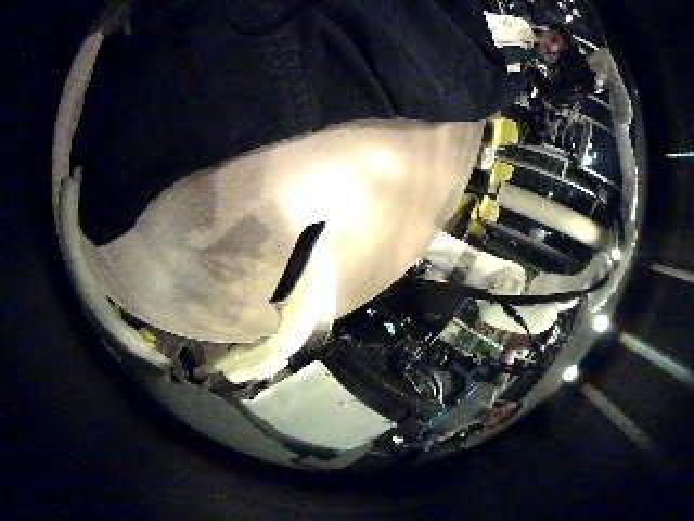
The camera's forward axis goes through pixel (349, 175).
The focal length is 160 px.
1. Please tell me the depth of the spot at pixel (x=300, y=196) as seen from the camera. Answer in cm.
11.8cm
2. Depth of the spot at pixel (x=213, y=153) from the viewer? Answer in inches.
2.5in
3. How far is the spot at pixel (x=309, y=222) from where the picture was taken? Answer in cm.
12.8cm
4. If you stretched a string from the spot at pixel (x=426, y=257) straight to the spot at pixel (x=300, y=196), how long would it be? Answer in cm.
44.1cm
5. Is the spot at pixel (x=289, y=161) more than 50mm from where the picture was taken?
yes
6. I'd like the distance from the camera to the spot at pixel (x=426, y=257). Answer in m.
0.408m
